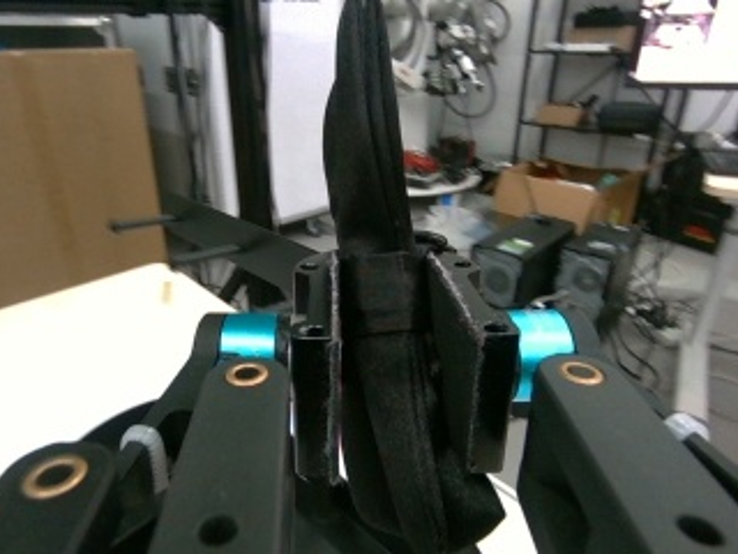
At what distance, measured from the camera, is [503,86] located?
316.7 centimetres

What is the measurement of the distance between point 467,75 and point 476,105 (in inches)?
14.54

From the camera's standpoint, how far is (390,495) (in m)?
0.093

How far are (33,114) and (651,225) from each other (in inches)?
106.58

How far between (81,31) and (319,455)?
222.1 centimetres

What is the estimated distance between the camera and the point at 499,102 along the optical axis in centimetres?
321.2

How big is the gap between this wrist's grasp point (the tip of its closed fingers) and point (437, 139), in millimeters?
3522

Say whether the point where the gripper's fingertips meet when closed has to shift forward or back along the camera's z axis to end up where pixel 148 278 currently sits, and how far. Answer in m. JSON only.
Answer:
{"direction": "forward", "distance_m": 0.524}

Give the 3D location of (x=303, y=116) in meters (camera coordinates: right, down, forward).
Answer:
(-0.298, -0.719, 2.229)

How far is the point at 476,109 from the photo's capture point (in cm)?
334.1

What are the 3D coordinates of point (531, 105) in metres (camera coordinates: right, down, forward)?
(0.987, -1.053, 3.147)

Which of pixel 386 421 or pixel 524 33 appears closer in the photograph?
pixel 386 421

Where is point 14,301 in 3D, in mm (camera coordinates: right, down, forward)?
(-1277, 88, 1702)

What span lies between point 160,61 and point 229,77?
104.5 cm

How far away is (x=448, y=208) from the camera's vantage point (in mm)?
3026

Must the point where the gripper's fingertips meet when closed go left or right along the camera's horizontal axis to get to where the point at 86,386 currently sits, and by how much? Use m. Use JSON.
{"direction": "left", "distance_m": 0.248}

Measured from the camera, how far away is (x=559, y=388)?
0.213 ft

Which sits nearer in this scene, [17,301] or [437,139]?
[17,301]

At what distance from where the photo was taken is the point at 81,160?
1.723 meters

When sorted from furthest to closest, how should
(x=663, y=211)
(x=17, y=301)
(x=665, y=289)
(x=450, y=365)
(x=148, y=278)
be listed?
(x=663, y=211) → (x=665, y=289) → (x=17, y=301) → (x=148, y=278) → (x=450, y=365)

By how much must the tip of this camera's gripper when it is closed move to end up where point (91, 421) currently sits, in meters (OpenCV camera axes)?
(-0.222, 0.109, 0.270)

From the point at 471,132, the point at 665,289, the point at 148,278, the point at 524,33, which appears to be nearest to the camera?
the point at 148,278

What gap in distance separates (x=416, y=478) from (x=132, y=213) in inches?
81.51

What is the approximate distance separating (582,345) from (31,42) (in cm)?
219.6

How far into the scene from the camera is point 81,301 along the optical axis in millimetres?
558

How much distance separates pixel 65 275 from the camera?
1801 millimetres

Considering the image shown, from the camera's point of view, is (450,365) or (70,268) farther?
(70,268)
